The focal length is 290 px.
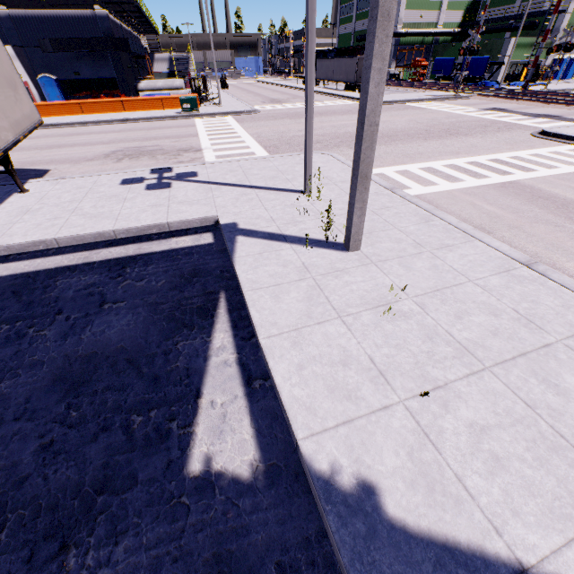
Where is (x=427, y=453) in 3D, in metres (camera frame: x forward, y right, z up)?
(2.80, 1.37, -1.62)

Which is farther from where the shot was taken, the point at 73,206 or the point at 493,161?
the point at 493,161

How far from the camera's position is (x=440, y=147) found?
13.4 m

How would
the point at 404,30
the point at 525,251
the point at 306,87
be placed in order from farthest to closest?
the point at 404,30 → the point at 306,87 → the point at 525,251

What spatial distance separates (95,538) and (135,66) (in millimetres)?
50609

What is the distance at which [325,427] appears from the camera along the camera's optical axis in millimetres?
3023

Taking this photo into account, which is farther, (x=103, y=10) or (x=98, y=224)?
(x=103, y=10)

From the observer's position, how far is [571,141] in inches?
528

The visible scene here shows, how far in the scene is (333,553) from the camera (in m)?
2.96

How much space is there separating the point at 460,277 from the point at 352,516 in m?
4.15

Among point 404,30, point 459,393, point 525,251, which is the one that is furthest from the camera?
point 404,30

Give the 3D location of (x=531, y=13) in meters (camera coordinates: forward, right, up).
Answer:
(40.78, 34.73, 38.81)

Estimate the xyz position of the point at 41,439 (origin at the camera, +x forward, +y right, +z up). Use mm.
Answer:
(3824, -3269, -2026)

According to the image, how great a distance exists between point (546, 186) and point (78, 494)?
13.4m

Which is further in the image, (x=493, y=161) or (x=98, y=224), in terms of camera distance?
(x=493, y=161)

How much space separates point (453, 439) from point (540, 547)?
877 mm

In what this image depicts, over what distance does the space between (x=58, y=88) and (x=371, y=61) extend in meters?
37.2

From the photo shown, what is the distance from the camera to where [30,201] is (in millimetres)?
8555

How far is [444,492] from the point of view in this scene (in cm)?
254

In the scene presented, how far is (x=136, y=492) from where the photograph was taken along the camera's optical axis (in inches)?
133

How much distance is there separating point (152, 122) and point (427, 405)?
26306mm

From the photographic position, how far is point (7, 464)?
11.8 ft

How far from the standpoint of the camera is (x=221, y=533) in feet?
10.1
